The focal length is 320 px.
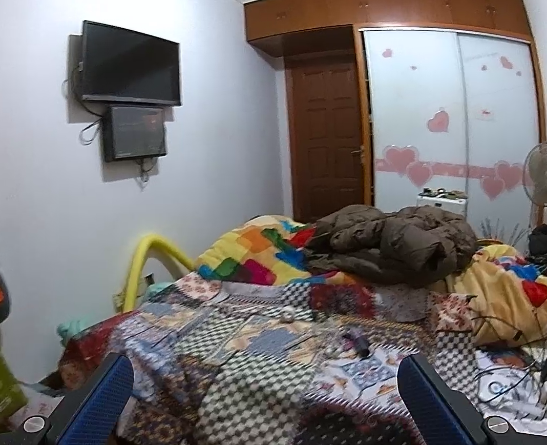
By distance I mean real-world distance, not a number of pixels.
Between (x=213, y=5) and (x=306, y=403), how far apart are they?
2.710 meters

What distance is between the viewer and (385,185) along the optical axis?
95.13 inches

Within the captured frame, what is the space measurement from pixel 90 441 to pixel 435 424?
110 mm

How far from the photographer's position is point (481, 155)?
205.4cm

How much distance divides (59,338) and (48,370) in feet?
0.547

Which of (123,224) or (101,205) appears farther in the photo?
(123,224)

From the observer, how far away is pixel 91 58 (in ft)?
3.818

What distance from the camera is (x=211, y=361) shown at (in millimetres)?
636

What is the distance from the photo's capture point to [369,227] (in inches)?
36.36

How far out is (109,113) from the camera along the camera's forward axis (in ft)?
4.372

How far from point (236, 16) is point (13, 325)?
2848 mm

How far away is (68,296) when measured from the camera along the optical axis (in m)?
1.207

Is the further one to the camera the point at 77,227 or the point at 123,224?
the point at 123,224

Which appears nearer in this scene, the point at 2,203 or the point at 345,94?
the point at 2,203

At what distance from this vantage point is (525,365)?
0.592 m

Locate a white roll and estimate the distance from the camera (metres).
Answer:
[288, 317], 0.799 metres

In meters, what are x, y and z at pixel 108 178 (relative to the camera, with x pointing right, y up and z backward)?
(-0.824, 0.247, -1.433)

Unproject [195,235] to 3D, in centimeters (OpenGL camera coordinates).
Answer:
(-52.9, -7.9, -210.2)

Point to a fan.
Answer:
(546, 174)
